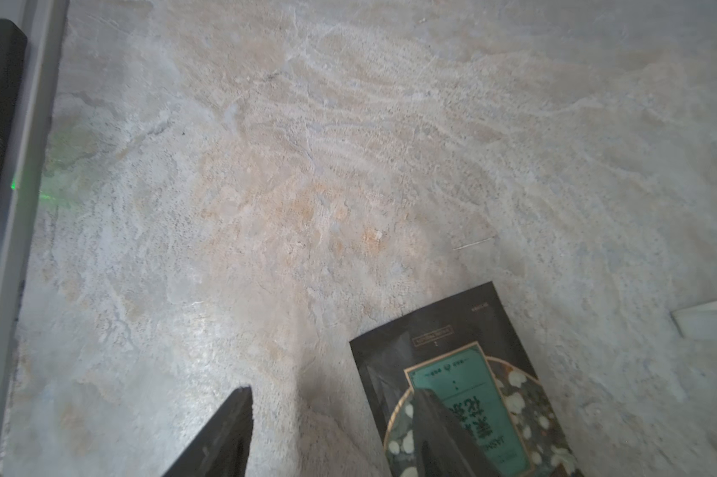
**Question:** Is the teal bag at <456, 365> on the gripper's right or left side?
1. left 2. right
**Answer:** 2.

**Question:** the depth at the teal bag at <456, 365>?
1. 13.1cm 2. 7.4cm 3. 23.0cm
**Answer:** 1.

